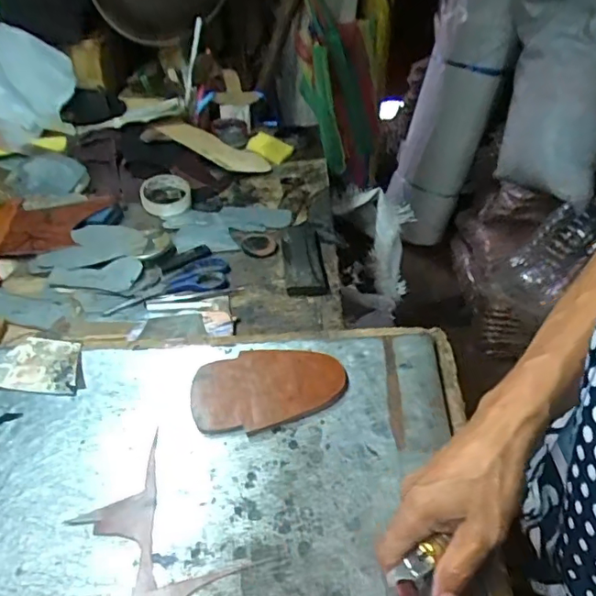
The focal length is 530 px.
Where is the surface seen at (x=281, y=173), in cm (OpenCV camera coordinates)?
(-3.2, -23.7, 101.9)

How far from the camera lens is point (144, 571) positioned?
0.42 m

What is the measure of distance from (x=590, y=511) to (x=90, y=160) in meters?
0.97

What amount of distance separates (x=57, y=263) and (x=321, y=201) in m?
0.45

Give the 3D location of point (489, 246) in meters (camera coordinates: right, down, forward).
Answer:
(0.689, -0.187, 1.925)

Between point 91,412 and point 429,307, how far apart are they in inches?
59.99

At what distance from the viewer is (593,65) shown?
5.337ft

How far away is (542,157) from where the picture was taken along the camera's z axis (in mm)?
1764

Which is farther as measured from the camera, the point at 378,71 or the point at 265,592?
the point at 378,71

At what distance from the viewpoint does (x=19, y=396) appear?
1.866 ft

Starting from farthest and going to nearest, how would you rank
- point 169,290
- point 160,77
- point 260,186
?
point 160,77, point 260,186, point 169,290

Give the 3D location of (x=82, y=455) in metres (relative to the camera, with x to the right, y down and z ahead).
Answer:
(-0.204, 0.149, 0.508)

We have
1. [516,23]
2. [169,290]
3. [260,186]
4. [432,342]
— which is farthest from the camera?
[516,23]

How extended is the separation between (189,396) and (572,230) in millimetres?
1504

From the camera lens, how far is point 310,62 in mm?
1094

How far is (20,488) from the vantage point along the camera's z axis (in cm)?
48.3

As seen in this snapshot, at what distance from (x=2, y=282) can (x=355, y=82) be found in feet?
2.94

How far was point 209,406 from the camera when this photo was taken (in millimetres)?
528

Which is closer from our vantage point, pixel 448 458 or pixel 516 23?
pixel 448 458

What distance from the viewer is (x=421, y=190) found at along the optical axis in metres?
2.13

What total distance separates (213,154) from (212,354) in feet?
1.79

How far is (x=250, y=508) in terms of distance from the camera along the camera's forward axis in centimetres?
45.8

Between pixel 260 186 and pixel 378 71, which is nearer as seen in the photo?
pixel 260 186
